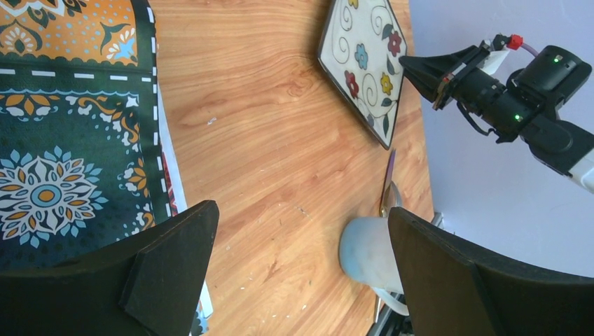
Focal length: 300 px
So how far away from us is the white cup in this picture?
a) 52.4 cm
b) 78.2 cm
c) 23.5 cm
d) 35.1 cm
d) 35.1 cm

